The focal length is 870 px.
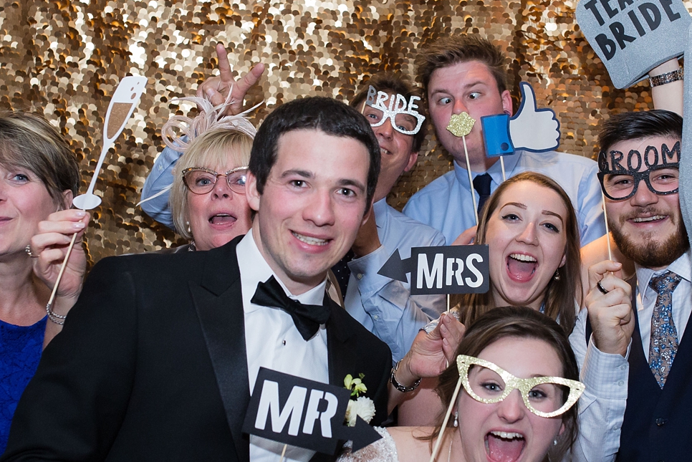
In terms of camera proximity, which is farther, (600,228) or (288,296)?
(600,228)

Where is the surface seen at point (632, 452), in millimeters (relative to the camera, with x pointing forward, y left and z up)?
(1959, -664, -512)

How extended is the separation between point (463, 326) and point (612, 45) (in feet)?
3.06

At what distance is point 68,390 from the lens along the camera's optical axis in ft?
4.89

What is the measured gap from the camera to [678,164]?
209cm

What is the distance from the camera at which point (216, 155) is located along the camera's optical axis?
7.87 feet

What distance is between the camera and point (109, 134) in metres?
2.08

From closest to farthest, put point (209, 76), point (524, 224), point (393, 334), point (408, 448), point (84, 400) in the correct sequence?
point (84, 400) < point (408, 448) < point (524, 224) < point (393, 334) < point (209, 76)

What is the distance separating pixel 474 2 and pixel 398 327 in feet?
4.51

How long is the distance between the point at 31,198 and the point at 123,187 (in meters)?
1.17

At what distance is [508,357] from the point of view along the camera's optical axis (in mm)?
1786

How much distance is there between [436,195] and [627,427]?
1431mm

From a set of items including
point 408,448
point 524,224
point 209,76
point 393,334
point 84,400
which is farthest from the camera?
point 209,76

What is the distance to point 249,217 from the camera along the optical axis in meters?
2.35

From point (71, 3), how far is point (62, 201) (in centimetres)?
129

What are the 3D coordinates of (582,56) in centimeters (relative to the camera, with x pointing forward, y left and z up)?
(335, -92, 68)

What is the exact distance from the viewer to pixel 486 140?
2596 millimetres

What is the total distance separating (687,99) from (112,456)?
141cm

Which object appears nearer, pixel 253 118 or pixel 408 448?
pixel 408 448

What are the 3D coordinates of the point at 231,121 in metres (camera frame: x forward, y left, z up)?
(2.57, 0.33, 0.32)

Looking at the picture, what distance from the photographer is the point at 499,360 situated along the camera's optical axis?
1787 millimetres

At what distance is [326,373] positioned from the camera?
172cm
